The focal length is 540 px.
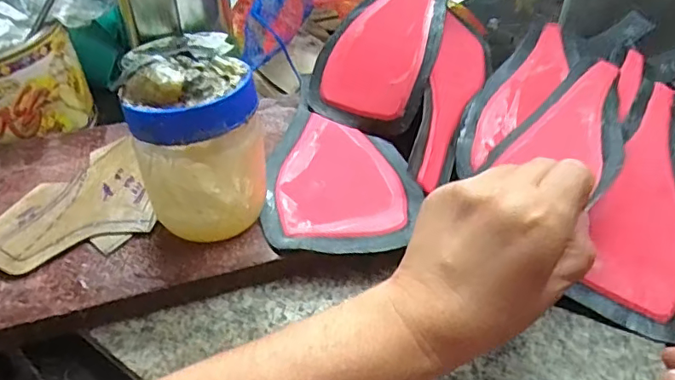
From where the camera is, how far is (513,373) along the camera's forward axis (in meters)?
0.31

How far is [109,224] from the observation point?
13.73 inches

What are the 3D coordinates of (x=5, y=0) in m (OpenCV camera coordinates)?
(-0.253, -0.144, 0.412)

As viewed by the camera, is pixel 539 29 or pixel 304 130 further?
pixel 539 29

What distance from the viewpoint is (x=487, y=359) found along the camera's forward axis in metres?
0.31

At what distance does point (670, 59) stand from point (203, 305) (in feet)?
1.49

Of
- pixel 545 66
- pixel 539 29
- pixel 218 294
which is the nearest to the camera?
pixel 218 294

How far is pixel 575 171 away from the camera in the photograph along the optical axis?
26.3 cm

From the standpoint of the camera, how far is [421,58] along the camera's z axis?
0.41m

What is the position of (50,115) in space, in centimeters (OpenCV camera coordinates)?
(-22.8, -5.9, 43.1)

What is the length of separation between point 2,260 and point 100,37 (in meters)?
0.31

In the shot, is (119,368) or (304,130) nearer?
(119,368)

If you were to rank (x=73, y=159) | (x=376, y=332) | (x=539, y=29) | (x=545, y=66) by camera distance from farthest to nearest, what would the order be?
(x=539, y=29), (x=545, y=66), (x=73, y=159), (x=376, y=332)

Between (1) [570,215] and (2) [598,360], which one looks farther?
(2) [598,360]

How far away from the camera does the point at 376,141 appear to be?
0.42m

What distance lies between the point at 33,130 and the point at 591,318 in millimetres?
424

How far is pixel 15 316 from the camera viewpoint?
0.988 ft

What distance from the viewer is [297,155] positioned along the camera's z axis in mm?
405

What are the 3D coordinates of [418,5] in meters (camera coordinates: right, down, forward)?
(0.063, -0.145, 0.425)

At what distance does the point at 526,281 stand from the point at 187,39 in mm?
384

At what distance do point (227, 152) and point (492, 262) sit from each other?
0.497 feet

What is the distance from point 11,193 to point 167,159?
5.99 inches

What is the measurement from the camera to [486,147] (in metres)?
0.41
